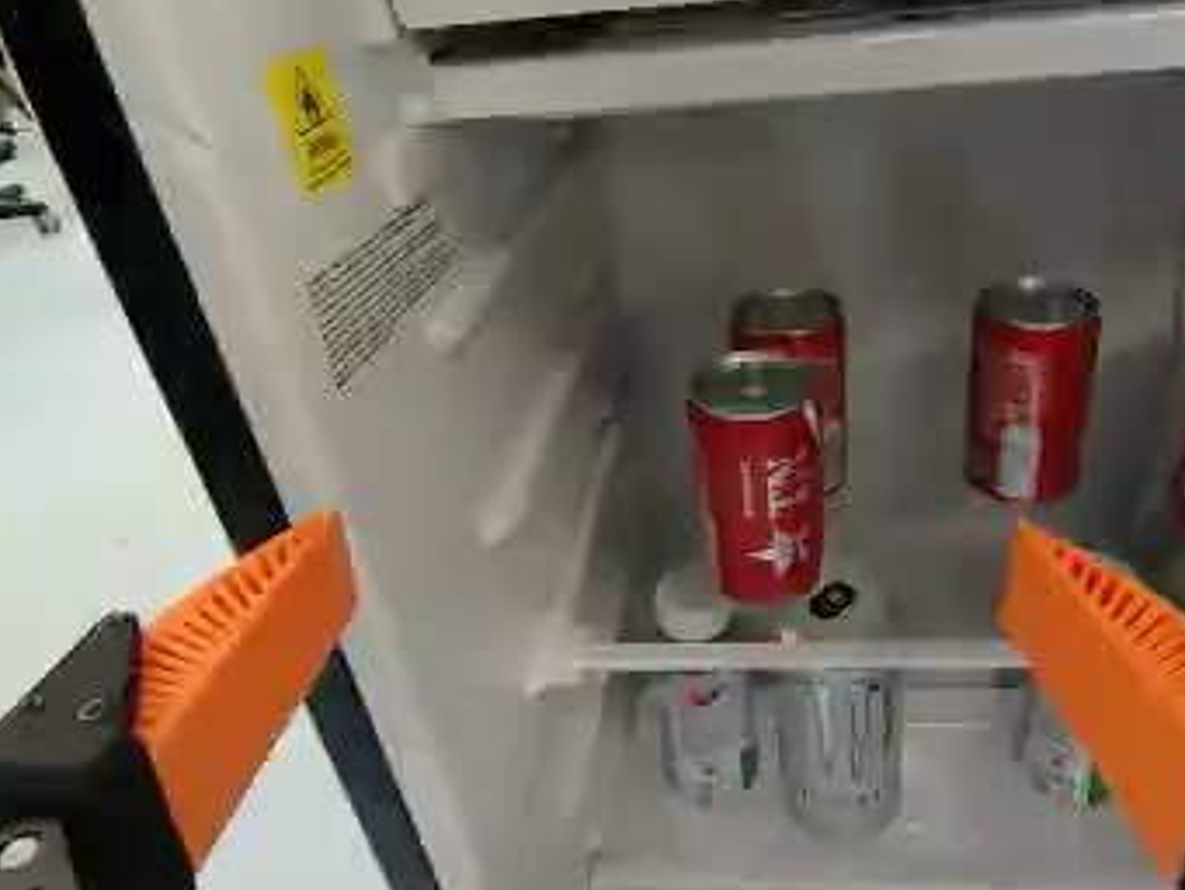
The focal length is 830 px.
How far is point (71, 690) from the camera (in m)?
0.114
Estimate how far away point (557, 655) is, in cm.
37.4
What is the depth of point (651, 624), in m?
0.486
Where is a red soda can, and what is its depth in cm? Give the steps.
Position in the image: (752, 401)
Edge pixels: (748, 351), (766, 601)
Size in pixels = √((766 - 748)² + (601 - 351)²) = 251 px
Physical size ≈ 11.1 cm
Depth = focal length · physical size / size in pixels = 830 · 11.1 / 251 = 36.7 cm
